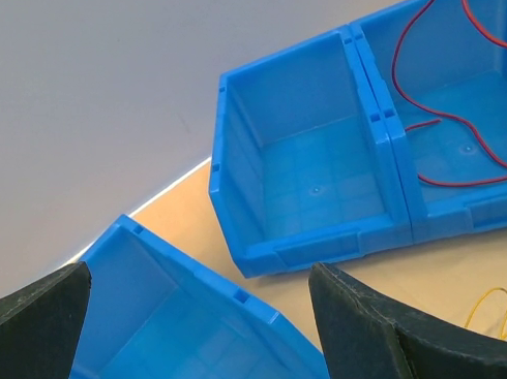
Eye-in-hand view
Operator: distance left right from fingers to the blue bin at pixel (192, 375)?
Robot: left 1.4 cm
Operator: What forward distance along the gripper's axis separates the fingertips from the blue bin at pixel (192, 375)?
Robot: ~4.5 cm
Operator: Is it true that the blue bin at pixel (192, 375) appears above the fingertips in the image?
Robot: no
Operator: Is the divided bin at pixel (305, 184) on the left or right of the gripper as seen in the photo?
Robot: right
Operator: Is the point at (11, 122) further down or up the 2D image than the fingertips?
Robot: up
